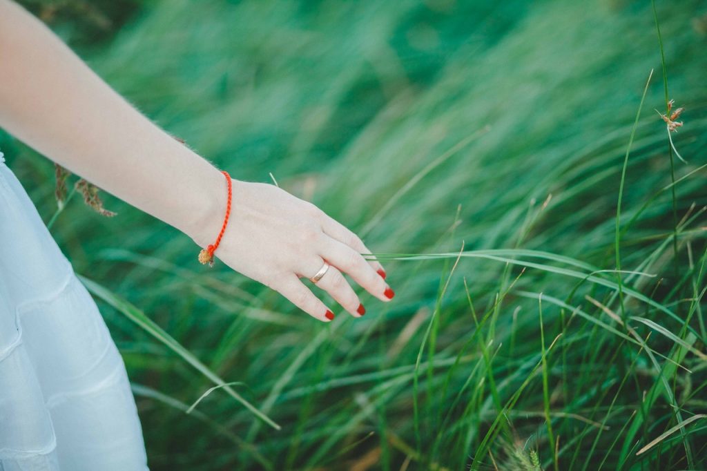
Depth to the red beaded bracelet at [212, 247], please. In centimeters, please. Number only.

58.9

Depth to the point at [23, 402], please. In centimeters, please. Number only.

53.8

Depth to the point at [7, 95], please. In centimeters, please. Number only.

48.9

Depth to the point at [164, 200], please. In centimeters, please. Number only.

55.6

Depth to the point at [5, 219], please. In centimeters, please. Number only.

56.0

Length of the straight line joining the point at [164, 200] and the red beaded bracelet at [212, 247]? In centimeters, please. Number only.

5.6

